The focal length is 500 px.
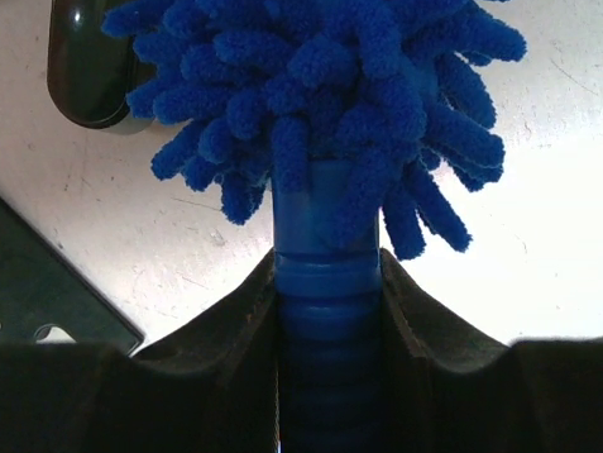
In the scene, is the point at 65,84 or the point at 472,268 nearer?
the point at 65,84

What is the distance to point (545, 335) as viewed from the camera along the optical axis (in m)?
0.218

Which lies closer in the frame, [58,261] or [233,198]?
[233,198]

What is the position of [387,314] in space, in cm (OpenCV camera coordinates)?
(1.7, 1.8, 10.1)

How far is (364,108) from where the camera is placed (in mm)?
99

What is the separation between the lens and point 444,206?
4.38 inches

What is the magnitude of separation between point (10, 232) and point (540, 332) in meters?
0.240

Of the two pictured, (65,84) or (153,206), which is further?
(153,206)

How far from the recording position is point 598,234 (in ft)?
0.657

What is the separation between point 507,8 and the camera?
17.7 cm

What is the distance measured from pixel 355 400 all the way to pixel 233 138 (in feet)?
0.207

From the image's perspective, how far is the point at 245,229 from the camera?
21.9 centimetres

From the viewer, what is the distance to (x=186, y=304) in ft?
0.772

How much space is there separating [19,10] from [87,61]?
8.6 cm

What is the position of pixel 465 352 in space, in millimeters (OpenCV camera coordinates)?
(24, 19, 73)

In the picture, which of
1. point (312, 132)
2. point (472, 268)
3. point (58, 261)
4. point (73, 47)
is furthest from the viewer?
point (58, 261)

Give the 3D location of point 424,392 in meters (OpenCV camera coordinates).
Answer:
(0.016, 0.022, 0.066)

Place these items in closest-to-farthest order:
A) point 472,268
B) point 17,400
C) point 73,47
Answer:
point 17,400
point 73,47
point 472,268

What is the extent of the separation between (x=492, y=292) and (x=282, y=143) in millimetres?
150

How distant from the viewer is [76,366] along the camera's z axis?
35mm

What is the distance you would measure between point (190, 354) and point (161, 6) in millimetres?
79

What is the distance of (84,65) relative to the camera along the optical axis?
0.145 meters
